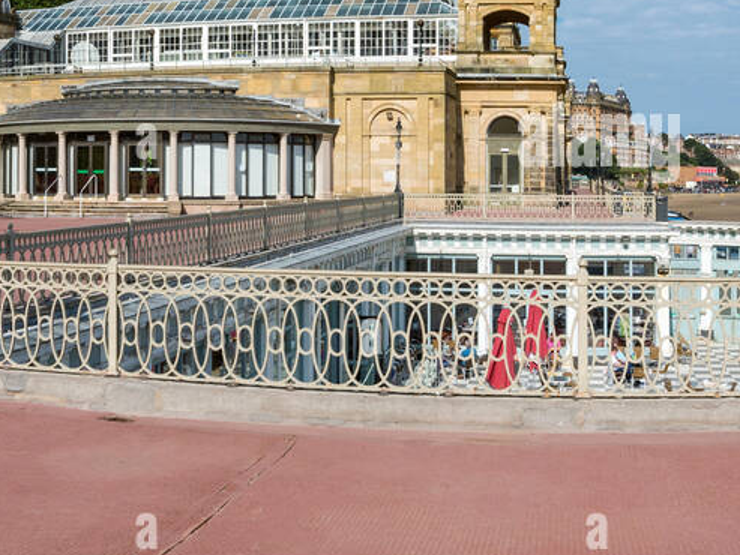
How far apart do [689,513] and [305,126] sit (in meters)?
28.8

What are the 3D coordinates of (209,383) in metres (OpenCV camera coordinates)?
(-1.28, 0.89, 8.20)

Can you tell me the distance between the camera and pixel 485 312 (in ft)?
24.2

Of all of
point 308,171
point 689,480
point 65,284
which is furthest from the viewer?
point 308,171

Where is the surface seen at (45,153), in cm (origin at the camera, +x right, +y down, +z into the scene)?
(-1118, -464, 3534)

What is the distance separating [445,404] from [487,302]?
935mm

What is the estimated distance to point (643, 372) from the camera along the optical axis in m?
7.36

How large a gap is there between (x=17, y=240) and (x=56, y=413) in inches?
144

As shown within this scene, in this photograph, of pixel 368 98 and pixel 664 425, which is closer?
pixel 664 425

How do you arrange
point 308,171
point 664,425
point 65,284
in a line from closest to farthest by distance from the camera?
point 664,425 < point 65,284 < point 308,171

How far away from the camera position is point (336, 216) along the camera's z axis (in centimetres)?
2262

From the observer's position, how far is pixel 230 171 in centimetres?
3242

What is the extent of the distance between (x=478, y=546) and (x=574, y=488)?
1093 millimetres

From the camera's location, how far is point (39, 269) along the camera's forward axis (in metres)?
9.15

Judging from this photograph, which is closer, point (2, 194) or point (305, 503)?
point (305, 503)

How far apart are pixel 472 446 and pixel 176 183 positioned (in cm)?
2534

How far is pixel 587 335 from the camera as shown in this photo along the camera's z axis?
691 cm

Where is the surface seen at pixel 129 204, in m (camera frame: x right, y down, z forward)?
(-7.52, -2.53, 31.76)

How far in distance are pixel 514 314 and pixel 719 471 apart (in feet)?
9.15

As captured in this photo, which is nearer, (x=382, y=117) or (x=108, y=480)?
(x=108, y=480)

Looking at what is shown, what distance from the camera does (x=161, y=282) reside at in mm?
9231

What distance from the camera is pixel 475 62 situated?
37.4m

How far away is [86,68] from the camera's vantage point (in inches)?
1760
